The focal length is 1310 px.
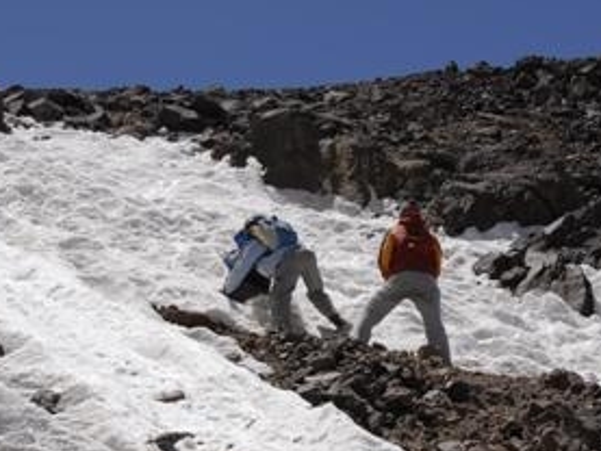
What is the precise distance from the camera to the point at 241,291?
15.3 meters

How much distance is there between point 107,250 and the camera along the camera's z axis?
53.5 feet

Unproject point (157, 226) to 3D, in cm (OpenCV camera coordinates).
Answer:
(-200, 2, 1822)

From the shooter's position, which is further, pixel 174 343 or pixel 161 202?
pixel 161 202

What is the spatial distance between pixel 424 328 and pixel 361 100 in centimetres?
1306

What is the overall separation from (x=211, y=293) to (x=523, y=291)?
184 inches

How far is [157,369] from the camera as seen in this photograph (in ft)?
38.0

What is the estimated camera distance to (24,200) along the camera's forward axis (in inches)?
715

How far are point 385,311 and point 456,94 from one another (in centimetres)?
1446

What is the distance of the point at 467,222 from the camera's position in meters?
20.3

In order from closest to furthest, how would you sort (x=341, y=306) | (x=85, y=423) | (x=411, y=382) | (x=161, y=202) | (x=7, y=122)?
(x=85, y=423), (x=411, y=382), (x=341, y=306), (x=161, y=202), (x=7, y=122)

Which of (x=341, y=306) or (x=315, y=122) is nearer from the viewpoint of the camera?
(x=341, y=306)

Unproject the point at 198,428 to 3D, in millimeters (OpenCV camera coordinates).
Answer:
(-795, 1581, 10137)

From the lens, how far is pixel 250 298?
15340mm

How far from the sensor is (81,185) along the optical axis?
63.2ft

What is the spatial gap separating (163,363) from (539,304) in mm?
6784

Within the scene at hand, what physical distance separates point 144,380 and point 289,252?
13.1 feet

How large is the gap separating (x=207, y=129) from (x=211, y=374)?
45.5ft

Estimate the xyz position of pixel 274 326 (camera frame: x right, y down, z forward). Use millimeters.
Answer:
(-287, 1111, 14368)

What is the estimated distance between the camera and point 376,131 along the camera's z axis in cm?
2475

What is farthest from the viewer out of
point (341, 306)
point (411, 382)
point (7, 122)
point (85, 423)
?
point (7, 122)

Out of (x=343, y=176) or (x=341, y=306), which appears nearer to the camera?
(x=341, y=306)

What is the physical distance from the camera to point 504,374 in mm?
14038
